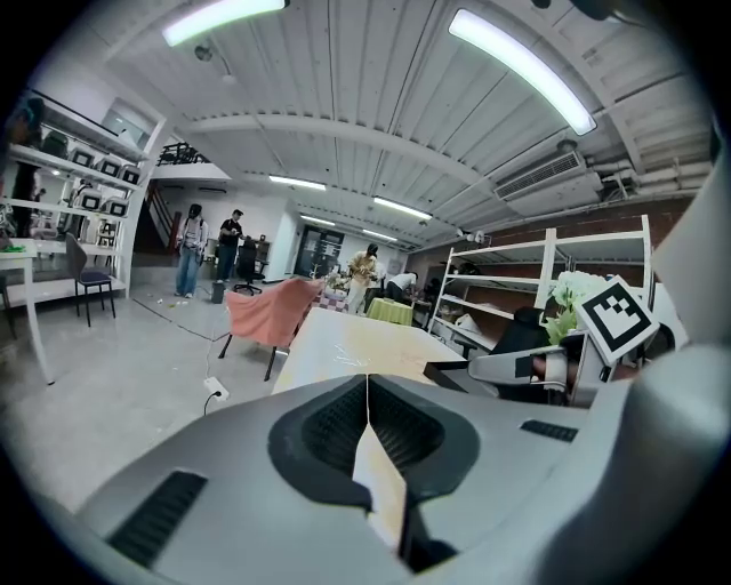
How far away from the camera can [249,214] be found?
4.32 m

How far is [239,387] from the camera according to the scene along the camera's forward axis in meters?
1.00

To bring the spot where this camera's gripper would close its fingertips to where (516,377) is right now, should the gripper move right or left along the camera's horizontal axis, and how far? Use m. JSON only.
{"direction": "right", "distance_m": 0.133}

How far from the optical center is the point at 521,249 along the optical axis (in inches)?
66.86

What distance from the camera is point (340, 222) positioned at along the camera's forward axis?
17.211 feet

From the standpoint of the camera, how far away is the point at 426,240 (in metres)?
5.53

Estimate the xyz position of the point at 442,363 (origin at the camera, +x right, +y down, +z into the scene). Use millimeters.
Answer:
(209, 196, 429)

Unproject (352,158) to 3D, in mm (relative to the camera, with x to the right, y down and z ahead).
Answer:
(-228, -2287, 2510)

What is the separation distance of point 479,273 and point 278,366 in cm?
335.7

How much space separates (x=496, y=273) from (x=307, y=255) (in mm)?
5033

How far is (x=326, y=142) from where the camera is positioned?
2186 mm

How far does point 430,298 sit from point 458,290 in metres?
1.05

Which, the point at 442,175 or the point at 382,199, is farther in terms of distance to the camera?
the point at 382,199

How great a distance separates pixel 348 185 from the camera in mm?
3525

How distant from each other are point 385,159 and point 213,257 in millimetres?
5336

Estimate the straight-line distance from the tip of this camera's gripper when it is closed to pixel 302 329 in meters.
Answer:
0.45

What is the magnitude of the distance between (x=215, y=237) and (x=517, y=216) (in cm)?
752.2

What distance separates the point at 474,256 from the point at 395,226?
10.502 feet

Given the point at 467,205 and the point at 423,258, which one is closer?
the point at 467,205

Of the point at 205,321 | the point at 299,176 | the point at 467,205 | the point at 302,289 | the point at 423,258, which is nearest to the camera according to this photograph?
the point at 302,289

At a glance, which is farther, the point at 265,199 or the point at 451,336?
the point at 265,199

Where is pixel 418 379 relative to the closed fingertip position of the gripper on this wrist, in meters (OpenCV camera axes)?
(0.119, 0.159, 0.271)

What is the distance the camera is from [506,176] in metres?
1.77

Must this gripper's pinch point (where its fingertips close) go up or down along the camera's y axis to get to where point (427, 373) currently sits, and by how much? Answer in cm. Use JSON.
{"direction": "down", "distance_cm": 15.2}

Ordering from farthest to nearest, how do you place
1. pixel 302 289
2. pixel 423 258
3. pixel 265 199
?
pixel 423 258 > pixel 265 199 > pixel 302 289

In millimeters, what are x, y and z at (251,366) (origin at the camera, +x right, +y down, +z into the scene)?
(-1006, 656, 1299)

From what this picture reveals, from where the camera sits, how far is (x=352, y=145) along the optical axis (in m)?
2.19
